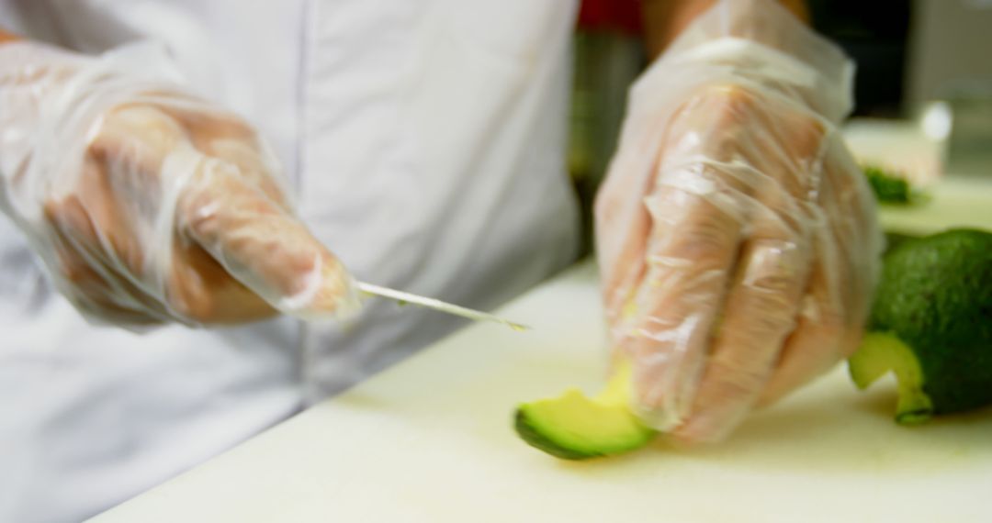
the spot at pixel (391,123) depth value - 25.6 in
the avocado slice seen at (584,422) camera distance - 19.8 in
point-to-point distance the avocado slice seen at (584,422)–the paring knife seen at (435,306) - 2.9 in
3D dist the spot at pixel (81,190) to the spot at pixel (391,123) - 6.3 in
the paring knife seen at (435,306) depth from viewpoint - 19.4 in
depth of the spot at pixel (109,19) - 25.5 in
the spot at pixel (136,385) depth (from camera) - 23.4 in
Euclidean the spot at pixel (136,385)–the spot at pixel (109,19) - 7.3 in
